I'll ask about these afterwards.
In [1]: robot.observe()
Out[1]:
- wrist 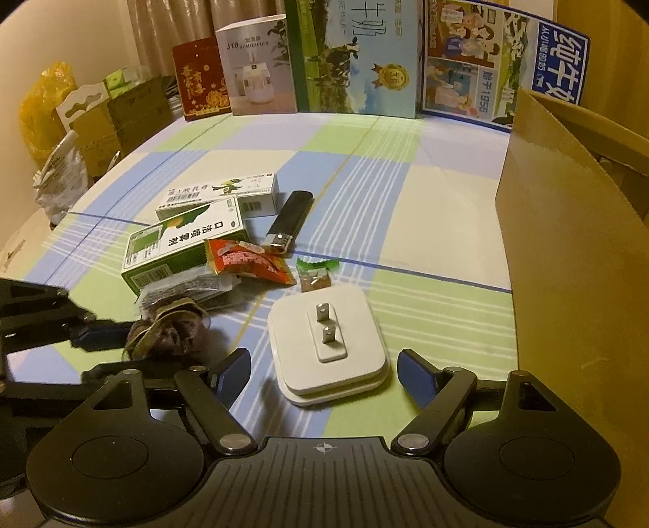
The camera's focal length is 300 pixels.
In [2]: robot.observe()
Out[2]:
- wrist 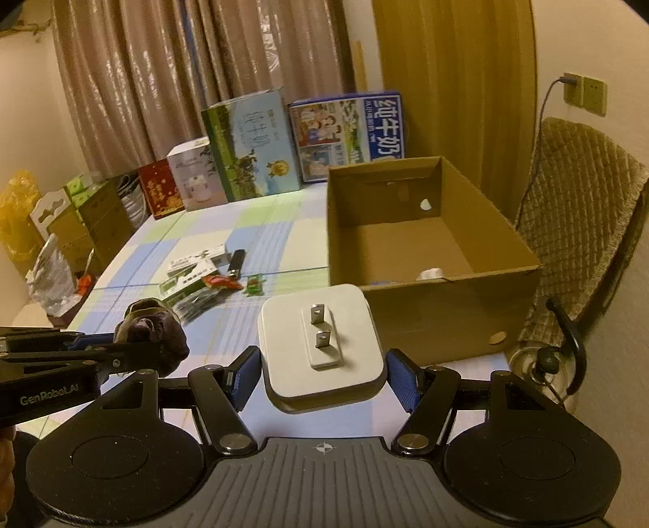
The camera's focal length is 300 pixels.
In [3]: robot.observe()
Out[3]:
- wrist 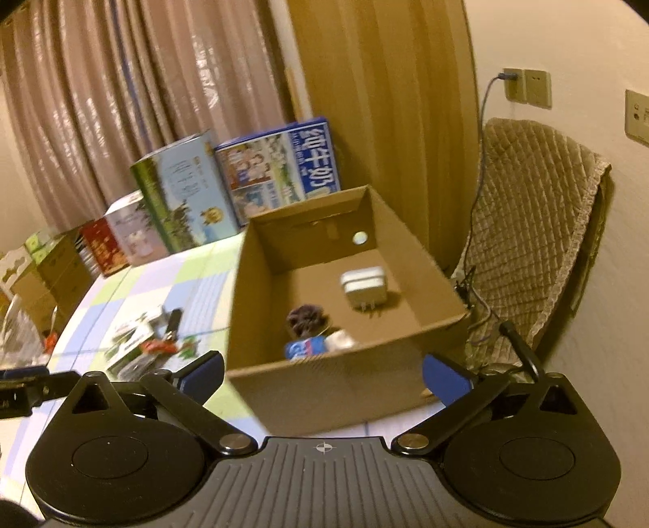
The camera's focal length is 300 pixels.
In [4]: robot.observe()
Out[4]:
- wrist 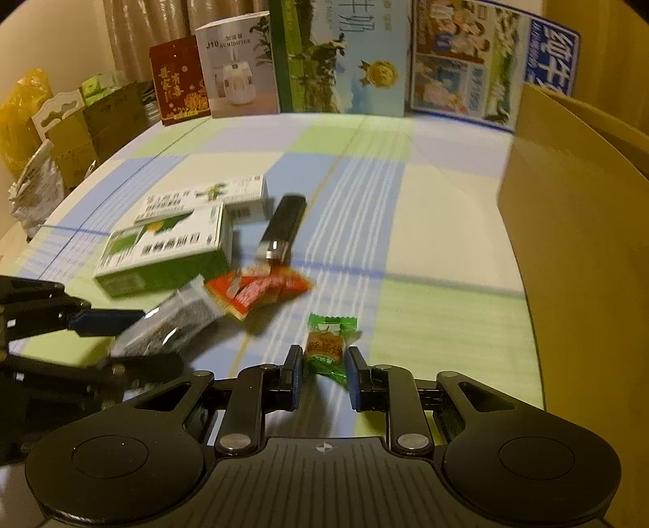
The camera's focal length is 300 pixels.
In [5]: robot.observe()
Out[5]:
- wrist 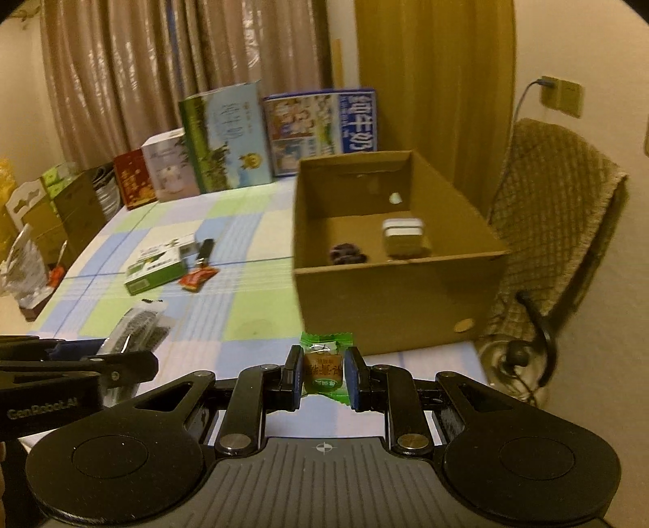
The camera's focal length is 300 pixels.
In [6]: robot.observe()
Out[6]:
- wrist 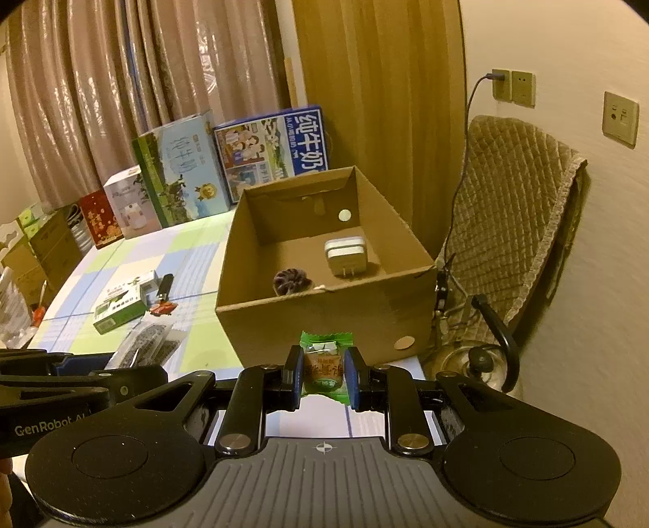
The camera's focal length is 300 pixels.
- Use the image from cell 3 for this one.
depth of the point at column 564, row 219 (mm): 462
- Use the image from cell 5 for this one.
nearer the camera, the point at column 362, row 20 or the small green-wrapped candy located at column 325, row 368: small green-wrapped candy located at column 325, row 368
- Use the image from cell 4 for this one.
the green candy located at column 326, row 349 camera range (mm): 152
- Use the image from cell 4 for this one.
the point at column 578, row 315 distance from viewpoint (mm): 116
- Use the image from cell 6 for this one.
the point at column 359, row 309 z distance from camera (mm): 290
